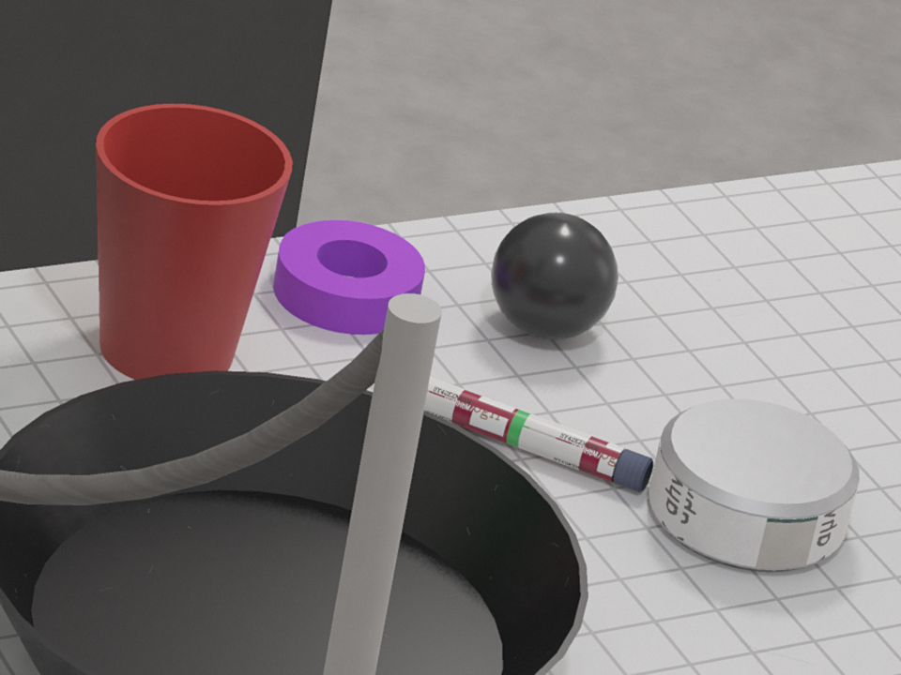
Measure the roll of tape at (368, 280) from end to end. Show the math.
True span ≈ 6.6 cm
Endpoints: (276, 265), (422, 289)
Apparent span = √((422 - 276)² + (289 - 265)²) = 148 px
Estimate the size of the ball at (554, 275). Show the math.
True span ≈ 5.6 cm
Endpoints: (509, 320), (599, 231)
Apparent span = √((599 - 509)² + (320 - 231)²) = 127 px
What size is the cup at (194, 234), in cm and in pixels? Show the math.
True span ≈ 11.4 cm
Endpoints: (192, 105), (197, 372)
Apparent span = √((197 - 192)² + (372 - 105)²) = 267 px
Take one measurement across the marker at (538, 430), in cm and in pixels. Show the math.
True span ≈ 1.5 cm
Endpoints: (531, 451), (543, 418)
Apparent span = √((543 - 531)² + (451 - 418)²) = 35 px
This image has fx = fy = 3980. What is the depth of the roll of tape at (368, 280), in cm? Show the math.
Depth = focal length · true span / apparent span = 3980 · 6.6 / 148 = 177.5 cm
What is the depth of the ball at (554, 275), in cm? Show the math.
Depth = focal length · true span / apparent span = 3980 · 5.6 / 127 = 175.5 cm
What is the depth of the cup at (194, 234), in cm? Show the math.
Depth = focal length · true span / apparent span = 3980 · 11.4 / 267 = 169.9 cm
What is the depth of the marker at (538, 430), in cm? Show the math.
Depth = focal length · true span / apparent span = 3980 · 1.5 / 35 = 170.6 cm
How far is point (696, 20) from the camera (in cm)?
385.6
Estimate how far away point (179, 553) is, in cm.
159.2
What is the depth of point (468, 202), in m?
3.49
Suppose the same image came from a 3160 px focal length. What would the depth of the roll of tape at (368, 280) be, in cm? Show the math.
Depth = focal length · true span / apparent span = 3160 · 6.6 / 148 = 140.9 cm
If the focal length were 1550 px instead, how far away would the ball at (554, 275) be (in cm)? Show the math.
Depth = focal length · true span / apparent span = 1550 · 5.6 / 127 = 68.3 cm
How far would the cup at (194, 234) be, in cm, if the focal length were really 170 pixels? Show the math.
Depth = focal length · true span / apparent span = 170 · 11.4 / 267 = 7.3 cm
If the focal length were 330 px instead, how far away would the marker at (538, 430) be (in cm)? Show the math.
Depth = focal length · true span / apparent span = 330 · 1.5 / 35 = 14.1 cm
